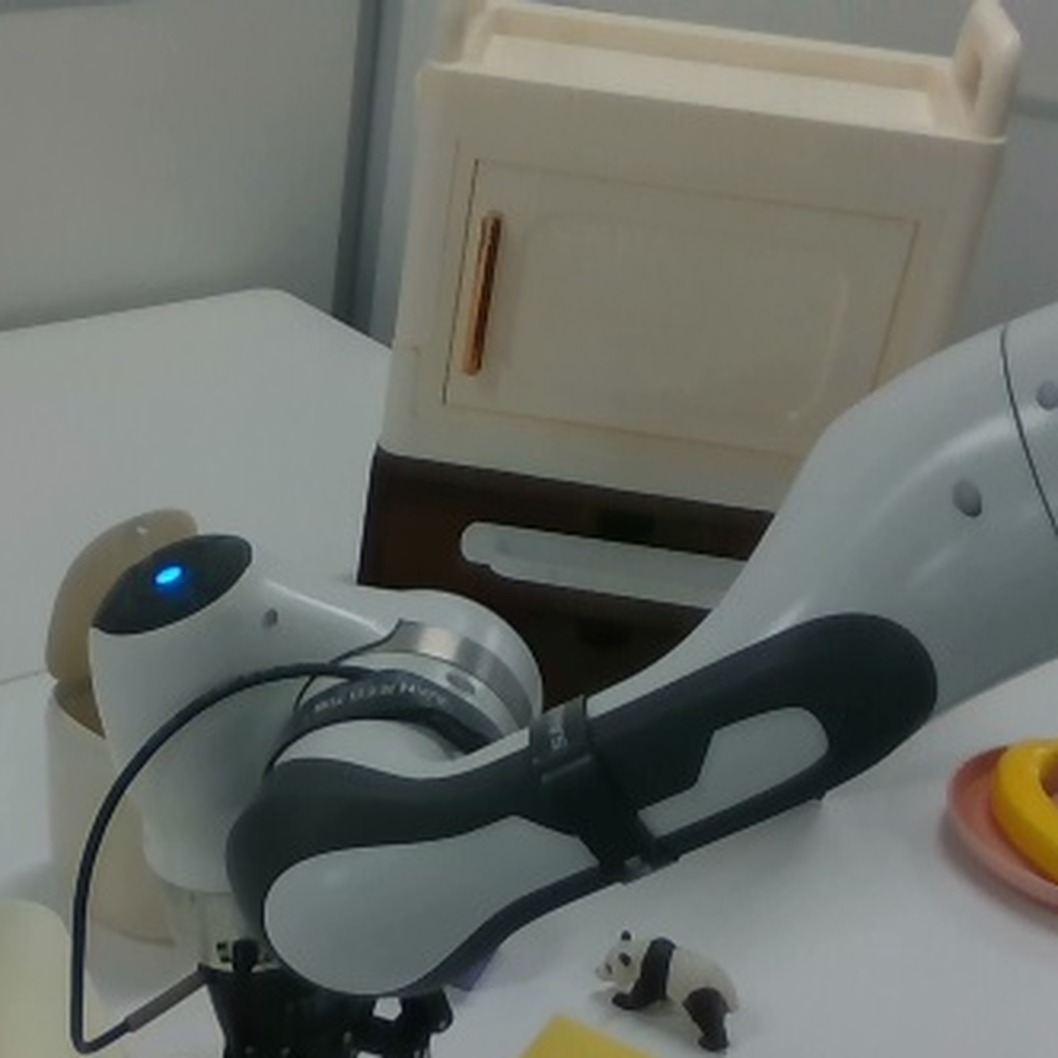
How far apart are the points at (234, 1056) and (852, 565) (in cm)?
40.2
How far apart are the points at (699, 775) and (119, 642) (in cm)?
23.5
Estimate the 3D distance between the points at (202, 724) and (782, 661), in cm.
23.9
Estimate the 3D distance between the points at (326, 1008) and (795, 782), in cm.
29.1
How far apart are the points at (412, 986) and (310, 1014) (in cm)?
16.6
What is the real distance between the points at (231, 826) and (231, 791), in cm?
2.0
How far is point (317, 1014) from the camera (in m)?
0.86
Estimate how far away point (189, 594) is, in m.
0.74
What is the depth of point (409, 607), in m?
0.76
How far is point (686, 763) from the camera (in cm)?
63.5
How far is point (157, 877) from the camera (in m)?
0.83
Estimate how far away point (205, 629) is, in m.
0.74
